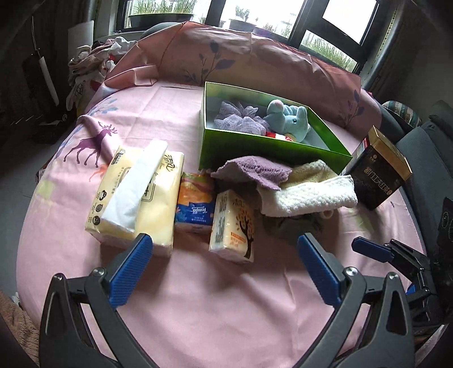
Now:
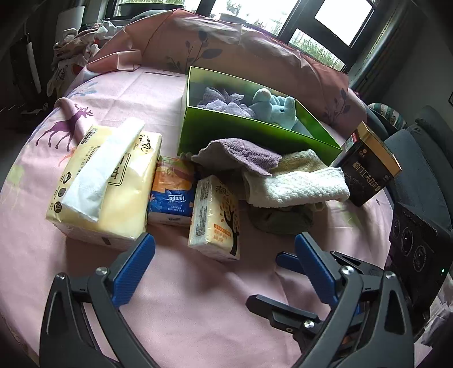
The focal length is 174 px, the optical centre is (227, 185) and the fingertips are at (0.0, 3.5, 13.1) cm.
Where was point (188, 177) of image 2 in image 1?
[208, 190]
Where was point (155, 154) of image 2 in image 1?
[179, 172]
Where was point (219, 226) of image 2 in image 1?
[235, 234]
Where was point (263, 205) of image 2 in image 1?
[274, 214]
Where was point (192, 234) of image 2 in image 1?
[212, 241]
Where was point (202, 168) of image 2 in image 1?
[221, 181]
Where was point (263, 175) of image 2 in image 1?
[273, 189]
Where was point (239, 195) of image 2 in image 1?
[253, 205]
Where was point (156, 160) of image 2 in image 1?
[180, 176]
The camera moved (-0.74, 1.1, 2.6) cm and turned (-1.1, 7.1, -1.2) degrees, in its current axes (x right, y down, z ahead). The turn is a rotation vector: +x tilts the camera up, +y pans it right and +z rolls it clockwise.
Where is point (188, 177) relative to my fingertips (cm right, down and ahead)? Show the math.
Same point in image 1: (208, 190)
Lens distortion: small
Corrected for the turn = (208, 190) rotated by (1.1, -7.1, 1.2) degrees = (186, 186)
Disparity in y = 186 - 177 = 9 px, too small to triangulate
Depth ~ 18.3 cm
Right of the camera = (x - centre x) * depth / focal length = (188 - 227) * 18.3 / 174 = -4.1 cm
Down from the camera = (y - centre y) * depth / focal length = (177 - 185) * 18.3 / 174 = -0.8 cm
From the fingertips = (right, down, depth) - fingertips = (-4.1, -0.8, 18.3) - (0.0, 3.5, 13.1) = (-4.1, -4.3, 5.2) cm
Between the fingers? no
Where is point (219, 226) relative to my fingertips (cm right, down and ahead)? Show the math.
Same point in image 1: (235, 234)
Lens distortion: small
Corrected for the turn = (235, 234) rotated by (1.1, -7.1, 1.2) degrees = (212, 230)
Disparity in x = 212 - 219 = -7 px, too small to triangulate
Depth ~ 14.2 cm
Right of the camera = (x - centre x) * depth / focal length = (219 - 227) * 14.2 / 174 = -0.7 cm
Down from the camera = (y - centre y) * depth / focal length = (226 - 185) * 14.2 / 174 = 3.3 cm
From the fingertips = (right, down, depth) - fingertips = (-0.7, 3.3, 14.2) - (0.0, 3.5, 13.1) = (-0.7, -0.2, 1.1) cm
Between the fingers? maybe
